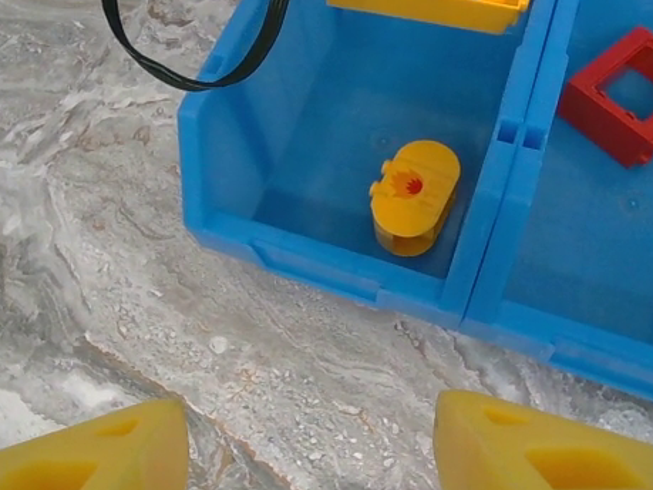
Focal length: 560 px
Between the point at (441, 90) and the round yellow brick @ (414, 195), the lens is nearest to the round yellow brick @ (414, 195).
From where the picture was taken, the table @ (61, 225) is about 37 cm away.
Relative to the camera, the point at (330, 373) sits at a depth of 32 cm.
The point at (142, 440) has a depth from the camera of 7 cm.
